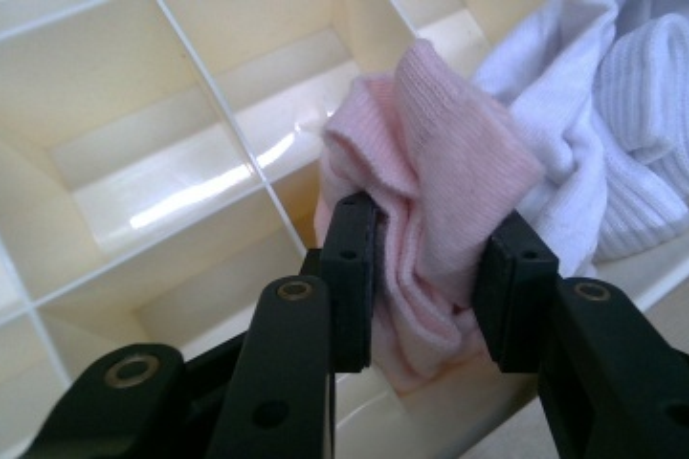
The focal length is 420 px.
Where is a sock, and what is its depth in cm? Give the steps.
Position in the image: (647, 83)
Edge pixels: (635, 31), (678, 194)
Span in the image = √((678 - 635)² + (194 - 31)²) = 169 px
Actual span ≈ 4.0 cm
Distance = focal length · actual span / span in the image = 420 · 4.0 / 169 = 9.9 cm
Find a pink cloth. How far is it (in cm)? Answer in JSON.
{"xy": [391, 131], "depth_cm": 9.4}
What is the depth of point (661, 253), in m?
0.10
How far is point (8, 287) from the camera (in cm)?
13.1
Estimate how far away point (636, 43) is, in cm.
9.6
